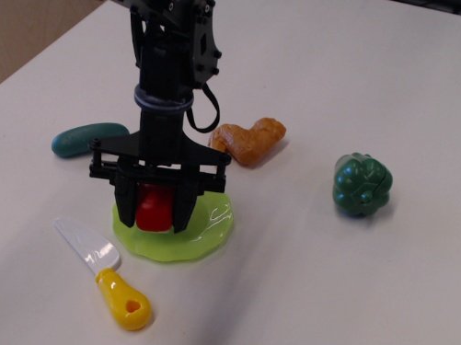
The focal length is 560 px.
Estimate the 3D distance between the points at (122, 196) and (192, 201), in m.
0.052
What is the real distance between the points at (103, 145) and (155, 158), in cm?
3.9
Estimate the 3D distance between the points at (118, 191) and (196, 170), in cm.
5.9
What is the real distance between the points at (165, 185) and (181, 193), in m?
0.016
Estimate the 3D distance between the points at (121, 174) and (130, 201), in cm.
2.4
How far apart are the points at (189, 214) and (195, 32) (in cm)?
14.2
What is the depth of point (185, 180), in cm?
40.7
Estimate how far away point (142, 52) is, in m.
0.351
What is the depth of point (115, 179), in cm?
40.4
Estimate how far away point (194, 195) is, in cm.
40.8
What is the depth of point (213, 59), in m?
0.369
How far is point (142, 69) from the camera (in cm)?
35.7
